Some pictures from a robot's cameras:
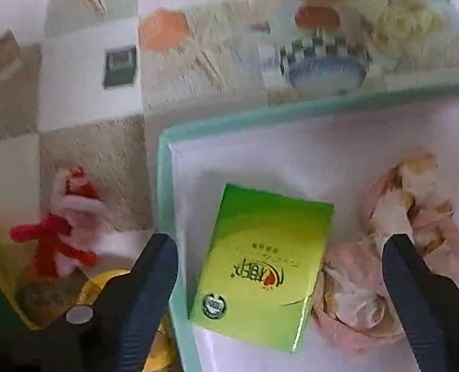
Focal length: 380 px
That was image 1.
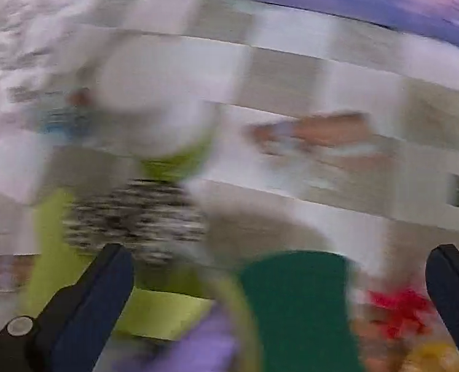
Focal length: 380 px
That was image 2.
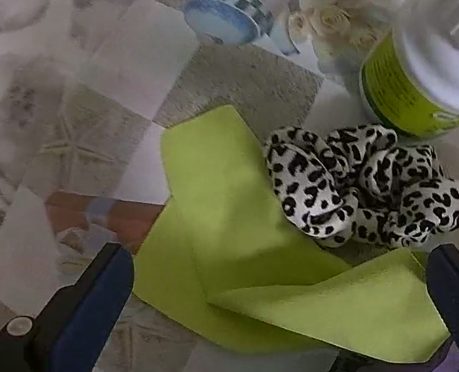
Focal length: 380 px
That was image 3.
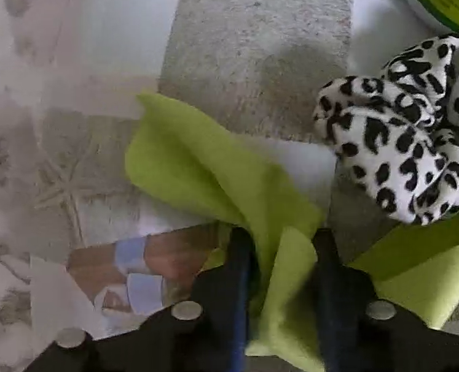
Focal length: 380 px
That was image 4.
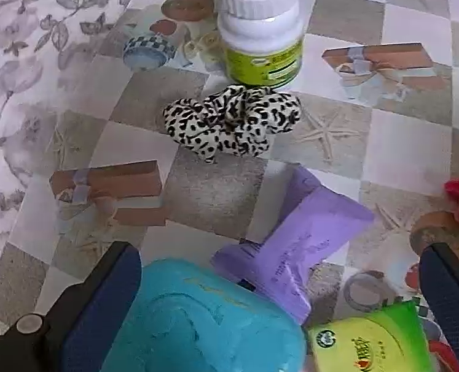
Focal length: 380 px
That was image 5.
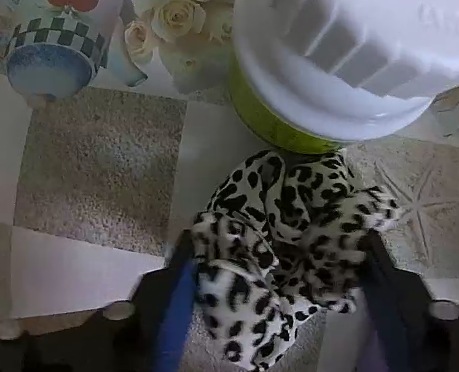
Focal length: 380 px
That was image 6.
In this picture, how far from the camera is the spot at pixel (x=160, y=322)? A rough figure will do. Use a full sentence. The estimated depth of the spot at pixel (x=160, y=322) from the camera is 8 cm.
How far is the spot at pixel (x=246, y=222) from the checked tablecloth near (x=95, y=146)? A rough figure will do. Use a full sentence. The real-world distance between the spot at pixel (x=246, y=222) and the checked tablecloth near (x=95, y=146) is approximately 7 cm.
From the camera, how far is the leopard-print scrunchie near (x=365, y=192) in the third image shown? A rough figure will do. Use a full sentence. The leopard-print scrunchie near (x=365, y=192) in the third image shown lies at roughly 15 cm from the camera.
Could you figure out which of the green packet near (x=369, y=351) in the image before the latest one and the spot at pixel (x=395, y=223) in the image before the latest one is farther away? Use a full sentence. Of the green packet near (x=369, y=351) in the image before the latest one and the spot at pixel (x=395, y=223) in the image before the latest one, the more remote from the camera is the spot at pixel (x=395, y=223) in the image before the latest one.
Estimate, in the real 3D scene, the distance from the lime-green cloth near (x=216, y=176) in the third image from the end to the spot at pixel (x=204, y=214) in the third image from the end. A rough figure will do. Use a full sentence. In the real scene, the lime-green cloth near (x=216, y=176) in the third image from the end and the spot at pixel (x=204, y=214) in the third image from the end are separated by 2 cm, point to point.
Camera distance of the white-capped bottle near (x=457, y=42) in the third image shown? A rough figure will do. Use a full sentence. The white-capped bottle near (x=457, y=42) in the third image shown appears at a camera distance of 10 cm.
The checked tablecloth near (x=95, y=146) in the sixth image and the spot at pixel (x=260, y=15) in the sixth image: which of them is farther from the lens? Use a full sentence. Of the checked tablecloth near (x=95, y=146) in the sixth image and the spot at pixel (x=260, y=15) in the sixth image, the more remote from the camera is the checked tablecloth near (x=95, y=146) in the sixth image.
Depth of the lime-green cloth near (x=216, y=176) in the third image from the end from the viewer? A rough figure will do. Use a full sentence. The lime-green cloth near (x=216, y=176) in the third image from the end has a depth from the camera of 12 cm.
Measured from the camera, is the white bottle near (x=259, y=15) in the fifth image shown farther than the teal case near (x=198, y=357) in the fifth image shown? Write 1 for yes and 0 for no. 1
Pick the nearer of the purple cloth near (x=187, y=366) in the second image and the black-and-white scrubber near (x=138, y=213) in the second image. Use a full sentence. When the purple cloth near (x=187, y=366) in the second image and the black-and-white scrubber near (x=138, y=213) in the second image are compared by distance to the camera, the closer is the purple cloth.
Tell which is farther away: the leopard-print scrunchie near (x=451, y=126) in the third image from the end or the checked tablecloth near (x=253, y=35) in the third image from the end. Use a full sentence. Between the leopard-print scrunchie near (x=451, y=126) in the third image from the end and the checked tablecloth near (x=253, y=35) in the third image from the end, the one lying at greater depth is the checked tablecloth.
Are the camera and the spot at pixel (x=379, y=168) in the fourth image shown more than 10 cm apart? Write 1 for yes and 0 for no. 0
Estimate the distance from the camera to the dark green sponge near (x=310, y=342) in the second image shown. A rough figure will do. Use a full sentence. The dark green sponge near (x=310, y=342) in the second image shown sits 18 cm from the camera.
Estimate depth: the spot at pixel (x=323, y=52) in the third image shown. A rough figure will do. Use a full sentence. The range from the camera to the spot at pixel (x=323, y=52) in the third image shown is 19 cm.
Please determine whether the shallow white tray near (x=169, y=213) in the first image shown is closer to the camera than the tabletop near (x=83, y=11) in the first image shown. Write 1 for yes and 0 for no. 1
